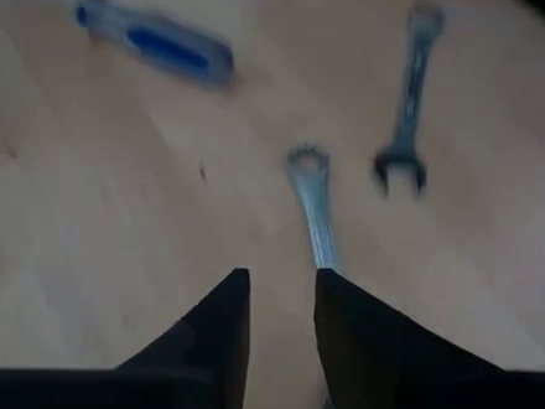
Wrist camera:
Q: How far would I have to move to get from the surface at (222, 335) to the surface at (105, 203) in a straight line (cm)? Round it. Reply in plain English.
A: I'd say 15 centimetres.
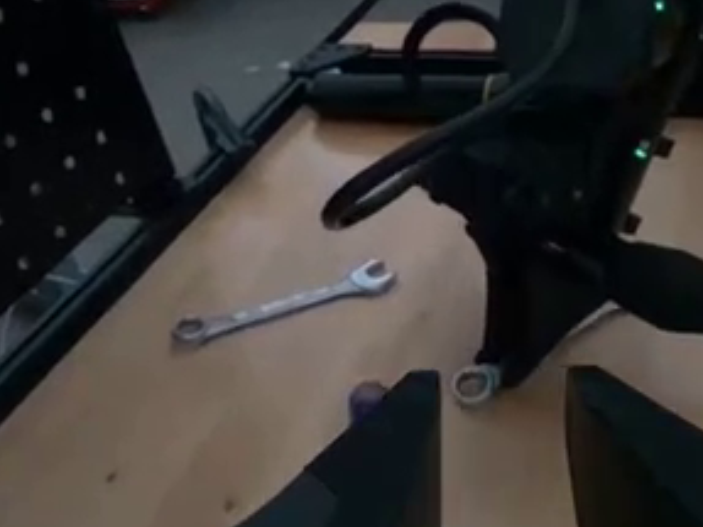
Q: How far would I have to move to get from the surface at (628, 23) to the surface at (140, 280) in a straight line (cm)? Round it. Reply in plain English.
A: I'd say 38 centimetres.
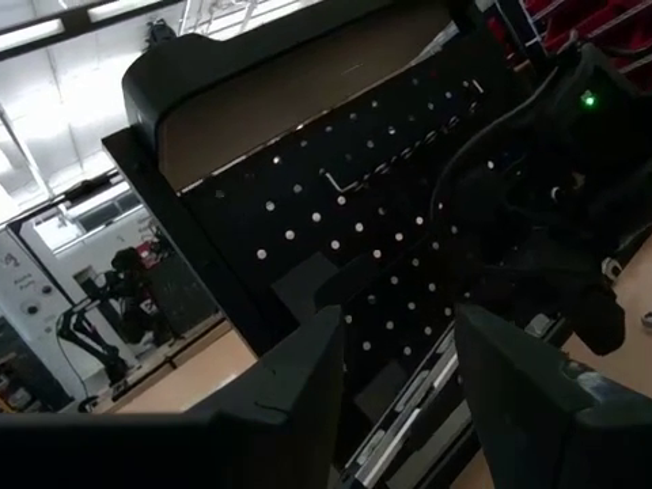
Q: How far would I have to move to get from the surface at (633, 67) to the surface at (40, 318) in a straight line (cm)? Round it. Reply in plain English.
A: I'd say 559 centimetres.
